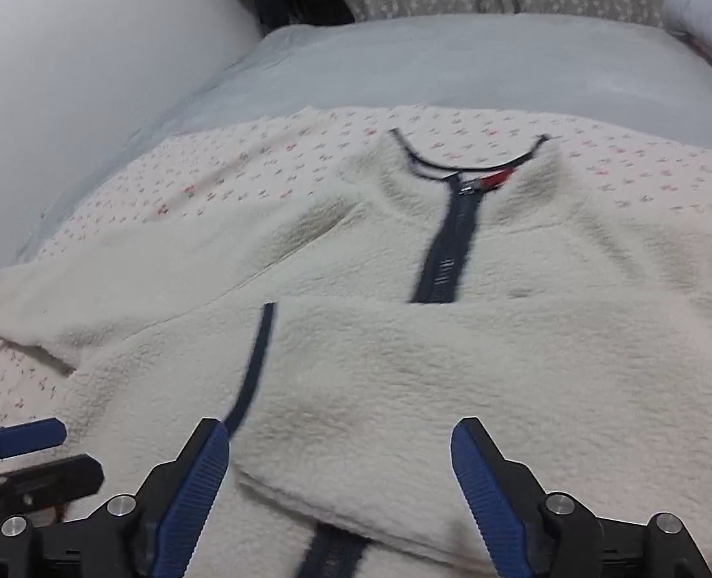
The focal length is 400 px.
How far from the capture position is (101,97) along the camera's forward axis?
1.228 m

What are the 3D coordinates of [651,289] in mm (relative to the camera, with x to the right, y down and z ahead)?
(192, -3, 212)

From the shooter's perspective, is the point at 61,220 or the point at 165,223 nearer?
the point at 165,223

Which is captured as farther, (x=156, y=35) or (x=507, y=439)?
(x=156, y=35)

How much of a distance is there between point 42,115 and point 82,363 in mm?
1321

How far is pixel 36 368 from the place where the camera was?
338mm

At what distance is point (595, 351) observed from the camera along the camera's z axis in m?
0.198

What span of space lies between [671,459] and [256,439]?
0.215m

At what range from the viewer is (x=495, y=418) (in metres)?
0.179

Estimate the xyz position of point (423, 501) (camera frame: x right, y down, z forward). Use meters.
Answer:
(0.030, 0.092, 0.156)

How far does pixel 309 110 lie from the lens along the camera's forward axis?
0.576m

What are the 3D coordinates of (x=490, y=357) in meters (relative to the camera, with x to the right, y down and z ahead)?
(0.070, 0.035, 0.200)

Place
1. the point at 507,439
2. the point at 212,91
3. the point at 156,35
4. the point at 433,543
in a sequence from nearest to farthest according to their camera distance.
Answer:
the point at 433,543
the point at 507,439
the point at 212,91
the point at 156,35

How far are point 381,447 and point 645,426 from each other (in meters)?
0.139

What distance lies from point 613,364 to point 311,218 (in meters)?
0.247

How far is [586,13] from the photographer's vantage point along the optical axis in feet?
4.738

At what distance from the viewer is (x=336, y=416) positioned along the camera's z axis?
190mm

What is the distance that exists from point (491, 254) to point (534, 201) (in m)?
0.063

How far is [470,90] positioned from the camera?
0.532m

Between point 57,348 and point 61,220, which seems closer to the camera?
point 57,348

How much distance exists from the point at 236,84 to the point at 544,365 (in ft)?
3.320

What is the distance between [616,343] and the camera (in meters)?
0.198

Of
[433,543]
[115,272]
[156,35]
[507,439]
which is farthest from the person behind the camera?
[156,35]
